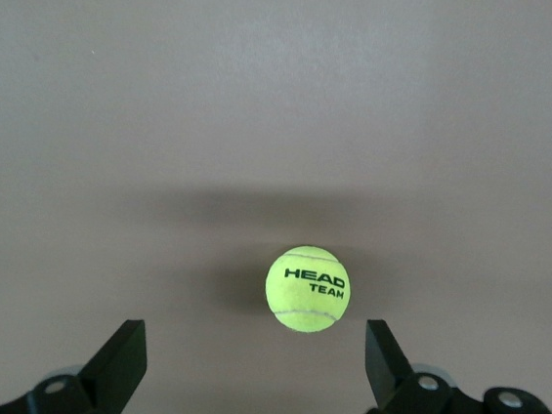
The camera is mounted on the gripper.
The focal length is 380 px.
Along the approach axis only, how far from the fingertips to the ball? -> 4 inches
Does the ball appear on the left or right relative to the tool tip? -> right
